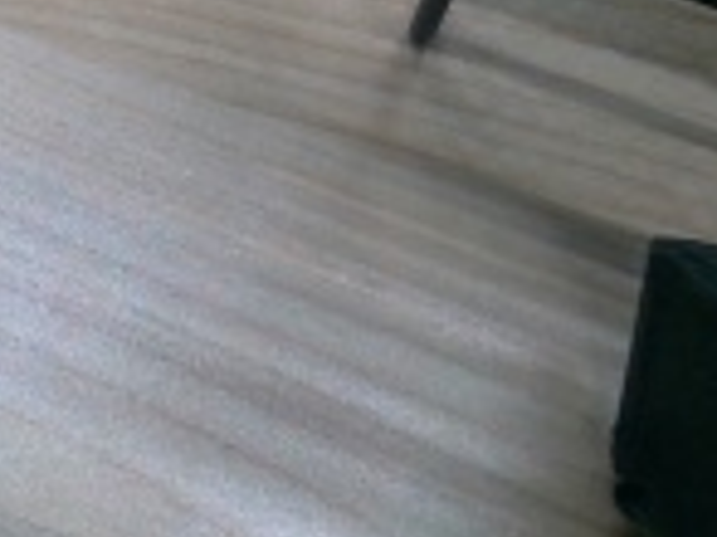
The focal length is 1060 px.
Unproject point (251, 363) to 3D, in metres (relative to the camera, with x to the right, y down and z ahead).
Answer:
(-0.011, 0.009, 0.105)

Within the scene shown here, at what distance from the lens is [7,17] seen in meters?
0.116

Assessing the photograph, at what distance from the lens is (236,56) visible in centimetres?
12.1

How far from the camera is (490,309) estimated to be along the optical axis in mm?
113

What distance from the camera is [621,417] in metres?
0.105

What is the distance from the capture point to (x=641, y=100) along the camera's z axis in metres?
0.129

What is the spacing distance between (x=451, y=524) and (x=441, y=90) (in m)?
0.048

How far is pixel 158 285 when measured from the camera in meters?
0.106

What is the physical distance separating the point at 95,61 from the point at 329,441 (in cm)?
4.9

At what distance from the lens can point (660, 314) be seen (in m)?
0.092

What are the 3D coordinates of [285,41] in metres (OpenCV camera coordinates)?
(-0.009, -0.026, 0.123)

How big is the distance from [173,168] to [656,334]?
49 millimetres

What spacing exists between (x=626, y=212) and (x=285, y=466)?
0.047 m

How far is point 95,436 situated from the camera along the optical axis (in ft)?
0.321

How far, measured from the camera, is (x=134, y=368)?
0.333 ft

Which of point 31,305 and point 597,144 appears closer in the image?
point 31,305

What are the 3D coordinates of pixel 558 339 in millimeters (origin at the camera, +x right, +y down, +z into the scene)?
(19, 7, 113)

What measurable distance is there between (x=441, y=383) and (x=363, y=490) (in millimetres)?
14
